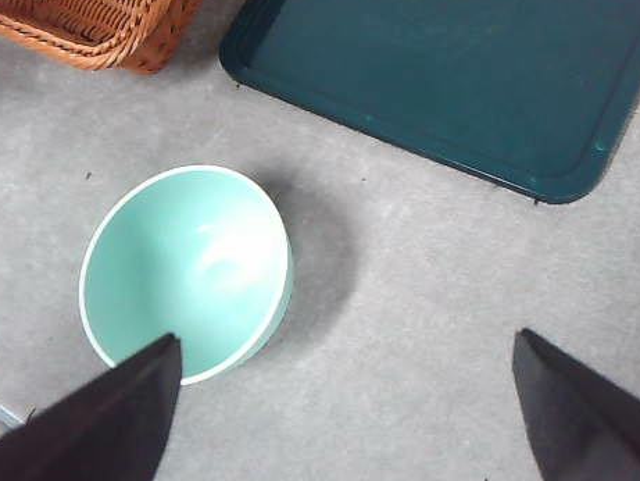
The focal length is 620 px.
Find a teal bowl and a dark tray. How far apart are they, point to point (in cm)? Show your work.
Teal bowl: pixel (189, 259), depth: about 38.8 cm
Dark tray: pixel (489, 50), depth: about 39.3 cm
Offset across the image: about 22.8 cm
Depth offset = 39.3 - 38.8 = 0.5 cm
Distance = sqrt(offset across the image^2 + depth offset^2) = sqrt(22.8^2 + 0.5^2) = 22.8 cm
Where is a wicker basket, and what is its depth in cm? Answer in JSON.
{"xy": [93, 4], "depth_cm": 48.1}
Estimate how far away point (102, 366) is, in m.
0.385
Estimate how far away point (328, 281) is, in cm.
37.0
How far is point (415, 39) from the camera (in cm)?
40.9
